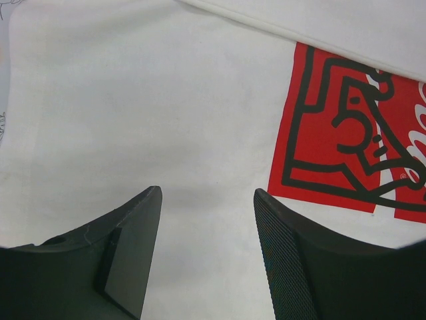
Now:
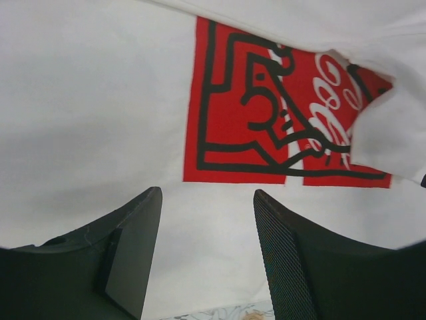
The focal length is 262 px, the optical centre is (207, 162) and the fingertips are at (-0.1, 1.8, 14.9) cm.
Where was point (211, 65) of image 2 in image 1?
[306, 86]
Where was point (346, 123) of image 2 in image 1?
out of view
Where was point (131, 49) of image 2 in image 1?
[235, 69]
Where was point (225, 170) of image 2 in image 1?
[309, 189]
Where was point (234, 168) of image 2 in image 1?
[319, 188]
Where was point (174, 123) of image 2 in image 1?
[266, 137]
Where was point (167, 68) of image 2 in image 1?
[265, 87]
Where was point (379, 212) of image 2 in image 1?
out of view
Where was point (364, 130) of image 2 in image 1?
out of view
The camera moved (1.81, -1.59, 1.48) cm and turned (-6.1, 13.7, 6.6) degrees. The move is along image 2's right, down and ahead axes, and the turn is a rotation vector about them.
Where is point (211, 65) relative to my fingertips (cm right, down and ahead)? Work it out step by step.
Same point in image 1: (306, 86)
Lens distortion: small
Corrected for the turn = (306, 86) rotated by (6.1, -13.7, -6.6) degrees = (231, 53)
Parallax in x = 231 - 211 = 20 px
Pixels from centre = 231 - 207 = 24 px
Depth = (focal length · move right - pixels from centre · move ahead) / parallax = (262 · 1.81 - 24 · 1.48) / 20 = (474.22 - 35.52) / 20 = 438.7 / 20 = 21.9 cm
Right of the camera = (x - centre x) · depth / focal length = (211 - 207) · 21.9 / 262 = 0.3 cm
Down from the camera = (y - centre y) · depth / focal length = (65 - 162) · 21.9 / 262 = -8.1 cm
Offset = (right, down, depth) - fingertips = (0.3, -8.1, 21.9) - (-0.1, 1.8, 14.9) = (0.4, -9.9, 7.0) cm
If I closed now, would that point be between the fingertips? no
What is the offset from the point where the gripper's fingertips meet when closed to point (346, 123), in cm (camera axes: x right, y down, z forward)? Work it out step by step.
Same point in image 1: out of view, so can't triangulate
Estimated depth ≈ 27.0 cm
Right of the camera ≈ 14.5 cm
Down from the camera ≈ -4.1 cm
Offset = (right, down, depth) - fingertips = (14.5, -4.1, 27.0) - (-0.1, 1.8, 14.9) = (14.6, -5.9, 12.1) cm
If I closed now, would that point be between the fingertips? no
